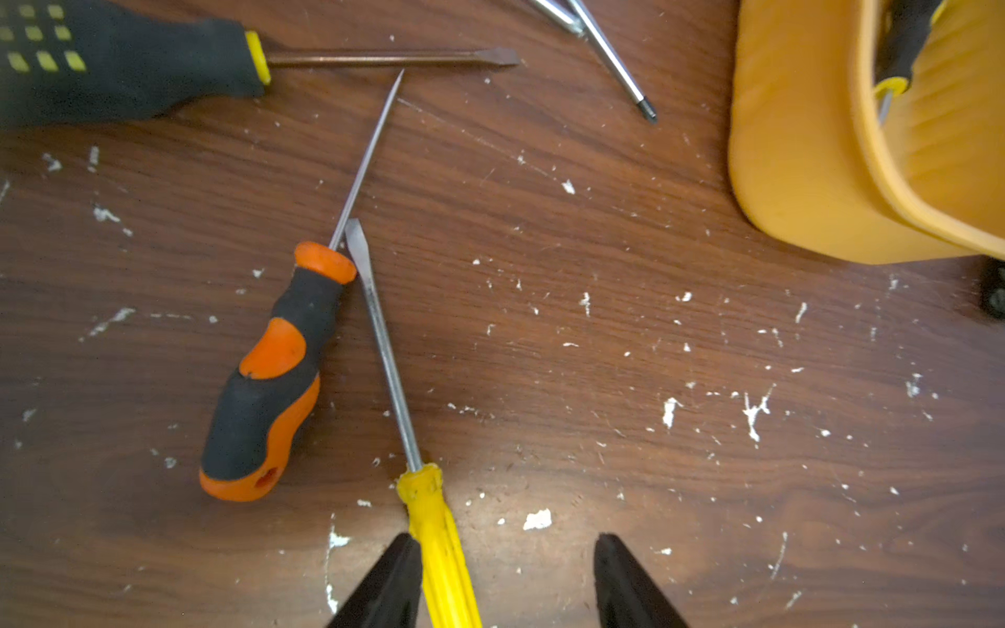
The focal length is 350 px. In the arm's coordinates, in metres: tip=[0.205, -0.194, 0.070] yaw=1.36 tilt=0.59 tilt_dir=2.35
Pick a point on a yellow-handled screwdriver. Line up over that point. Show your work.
Yellow-handled screwdriver: at (435, 532)
Where the gripper would land: (458, 472)
Error right in the picture ≈ -0.012 m
Error up in the picture ≈ -0.014 m
Picture right, in the arm's axes = (cos(yaw), sin(yaw)) = (cos(1.36), sin(1.36)) = (0.209, 0.978)
Picture up, in the arm's axes = (-sin(yaw), cos(yaw)) = (-0.978, 0.209)
Move = error right × picture right + error up × picture up = -0.012 × (0.209, 0.978) + (-0.014) × (-0.978, 0.209) = (0.011, -0.015) m
New position = tip + move = (0.205, -0.194) + (0.011, -0.015) = (0.216, -0.209) m
Length of the move = √(0.011² + (-0.015)²) = 0.019 m
Lined up before moving (within 0.02 m)? 0.019 < 0.02, so yes
